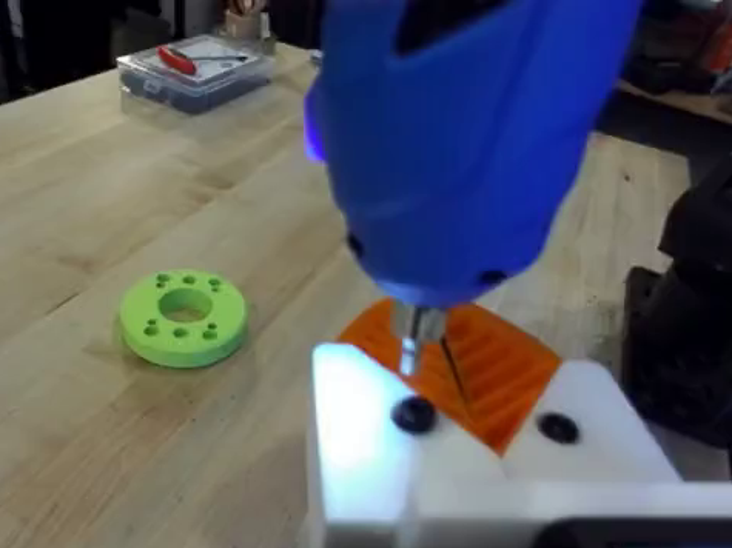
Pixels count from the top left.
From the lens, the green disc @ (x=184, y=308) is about 417 mm away.
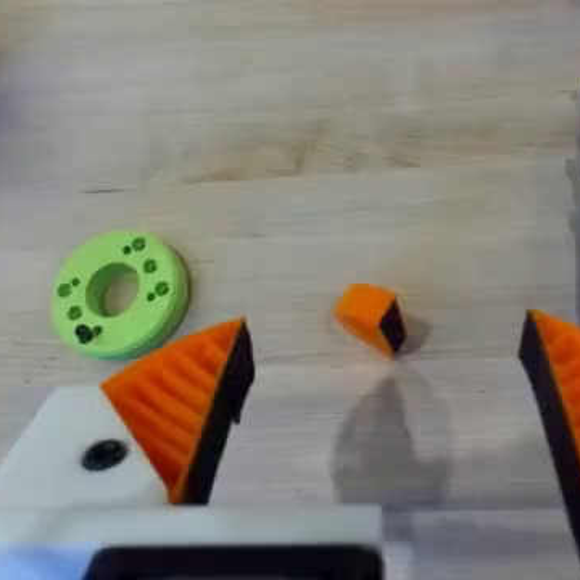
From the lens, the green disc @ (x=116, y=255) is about 401 mm away.
